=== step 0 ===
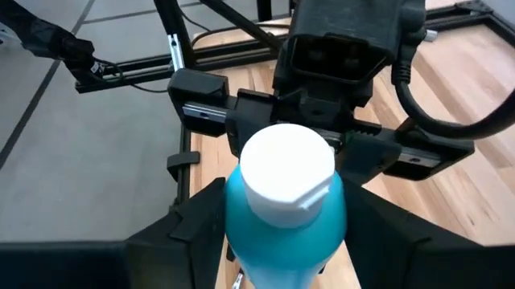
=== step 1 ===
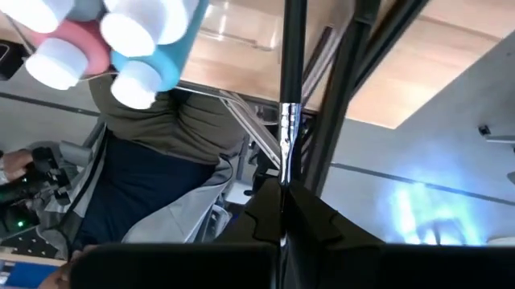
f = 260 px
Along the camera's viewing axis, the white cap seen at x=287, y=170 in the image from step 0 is 8 centimeters out.
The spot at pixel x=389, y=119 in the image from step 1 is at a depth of 42 centimeters.
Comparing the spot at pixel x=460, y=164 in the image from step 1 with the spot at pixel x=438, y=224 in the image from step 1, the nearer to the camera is the spot at pixel x=460, y=164 in the image from step 1.
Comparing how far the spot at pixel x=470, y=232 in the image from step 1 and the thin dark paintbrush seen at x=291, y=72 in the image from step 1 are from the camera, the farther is the spot at pixel x=470, y=232 in the image from step 1.
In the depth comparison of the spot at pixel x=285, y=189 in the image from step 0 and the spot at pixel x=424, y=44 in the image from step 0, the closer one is the spot at pixel x=285, y=189 in the image from step 0.
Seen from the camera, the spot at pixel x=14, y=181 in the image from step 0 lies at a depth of 160 centimeters.
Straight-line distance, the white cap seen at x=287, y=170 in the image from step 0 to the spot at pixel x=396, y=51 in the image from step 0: 9 centimeters.
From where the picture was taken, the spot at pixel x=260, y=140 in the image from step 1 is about 38 centimeters away.
